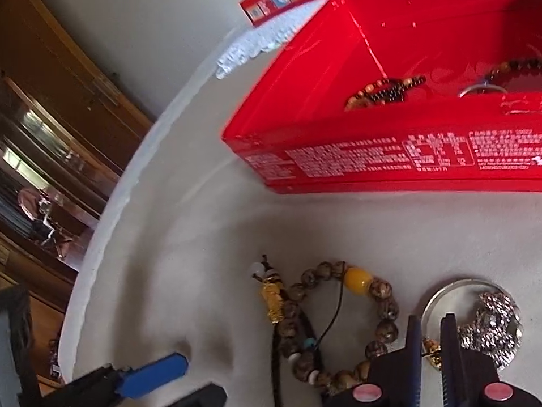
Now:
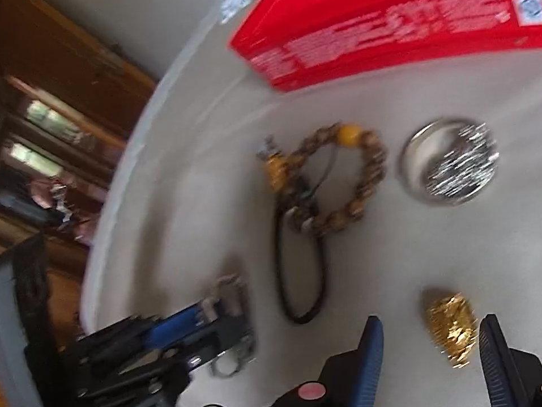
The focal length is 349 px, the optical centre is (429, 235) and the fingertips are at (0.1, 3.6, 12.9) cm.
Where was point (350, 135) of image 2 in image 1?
[359, 281]
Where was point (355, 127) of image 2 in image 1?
[364, 273]
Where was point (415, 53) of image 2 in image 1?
[435, 183]
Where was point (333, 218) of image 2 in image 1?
[341, 378]
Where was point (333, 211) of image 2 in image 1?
[341, 371]
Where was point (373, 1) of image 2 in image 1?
[389, 127]
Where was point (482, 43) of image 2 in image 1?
[511, 183]
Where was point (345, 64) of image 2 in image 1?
[353, 181]
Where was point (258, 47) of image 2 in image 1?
[253, 149]
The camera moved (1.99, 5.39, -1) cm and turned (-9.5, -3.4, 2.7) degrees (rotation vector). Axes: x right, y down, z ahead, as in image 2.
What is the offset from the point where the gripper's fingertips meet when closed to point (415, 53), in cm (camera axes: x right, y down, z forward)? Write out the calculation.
In image 1: (435, 183)
Lens distortion: too large to triangulate
Depth by eye ~ 19.9 cm
Right of the camera ~ -0.9 cm
Down from the camera ~ -11.5 cm
From the fingertips = (right, down, depth) - fingertips = (-0.9, -11.5, 19.9) - (0.1, 3.6, 12.9) = (-1.0, -15.1, 7.0) cm
Is that point where the fingertips would close? no
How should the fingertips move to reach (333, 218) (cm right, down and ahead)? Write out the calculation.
In image 1: (341, 378)
Lens distortion: too large to triangulate
Depth by eye ~ 17.6 cm
Right of the camera ~ -5.0 cm
Down from the camera ~ -0.9 cm
From the fingertips = (right, down, depth) - fingertips = (-5.0, -0.9, 17.6) - (0.1, 3.6, 12.9) = (-5.1, -4.5, 4.7) cm
Is that point where the fingertips would close? no
